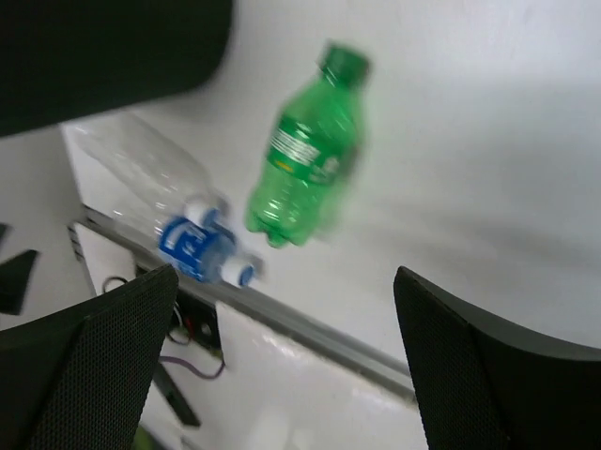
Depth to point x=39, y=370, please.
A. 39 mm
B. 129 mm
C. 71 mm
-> C. 71 mm
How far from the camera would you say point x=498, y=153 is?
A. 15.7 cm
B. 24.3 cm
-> B. 24.3 cm
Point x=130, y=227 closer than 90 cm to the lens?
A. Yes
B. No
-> A. Yes
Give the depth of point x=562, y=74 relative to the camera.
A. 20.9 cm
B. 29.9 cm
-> A. 20.9 cm
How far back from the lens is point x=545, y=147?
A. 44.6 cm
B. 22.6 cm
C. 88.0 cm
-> B. 22.6 cm
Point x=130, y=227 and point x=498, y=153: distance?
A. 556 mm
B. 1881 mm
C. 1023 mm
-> A. 556 mm
